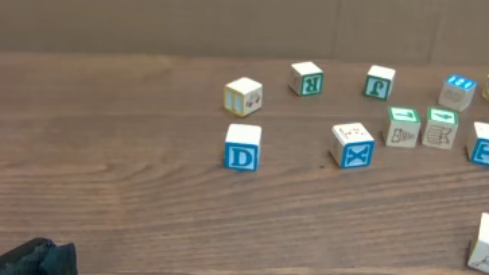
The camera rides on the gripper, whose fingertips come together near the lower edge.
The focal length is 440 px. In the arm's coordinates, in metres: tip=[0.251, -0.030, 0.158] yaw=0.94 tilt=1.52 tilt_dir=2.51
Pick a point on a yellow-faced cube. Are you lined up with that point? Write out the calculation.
Yellow-faced cube: pixel (243, 90)
Going straight down, the gripper lands: below the picture
Offset right in the picture ≈ -0.025 m
Offset up in the picture ≈ 0.350 m
Picture right, in the arm's axes = (cos(yaw), sin(yaw)) = (cos(0.94), sin(0.94)) = (0.590, 0.808)
Picture up, in the arm's axes = (-sin(yaw), cos(yaw)) = (-0.808, 0.590)
Move = offset right × picture right + offset up × picture up = -0.025 × (0.590, 0.808) + 0.350 × (-0.808, 0.590) = (-0.298, 0.186) m
Goal = tip + move = (0.251, -0.030) + (-0.298, 0.186) = (-0.047, 0.156) m
Length of the move = √((-0.298)² + 0.186²) = 0.351 m
Lined up (within 0.02 m)? 0.351 ≥ 0.02, so no
